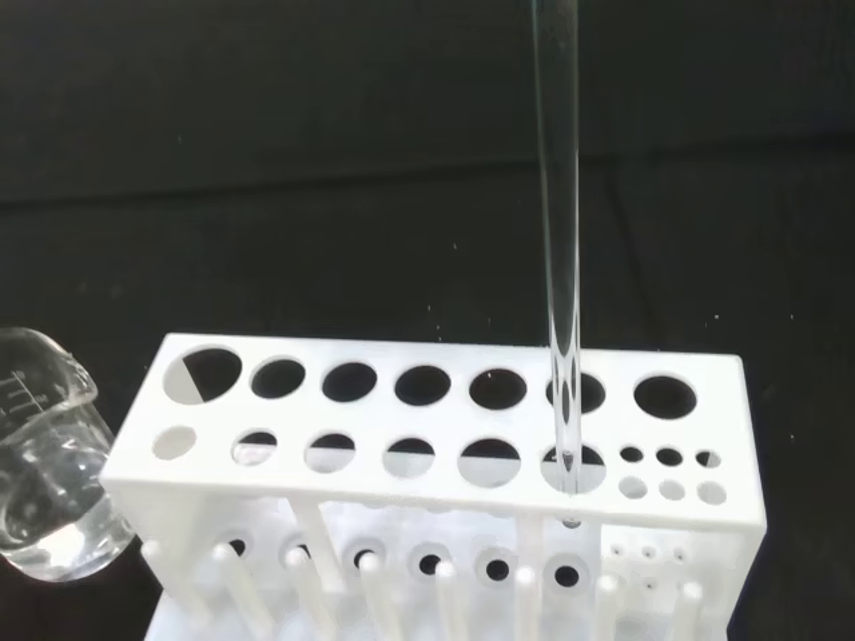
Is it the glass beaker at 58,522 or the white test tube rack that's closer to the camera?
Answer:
the white test tube rack
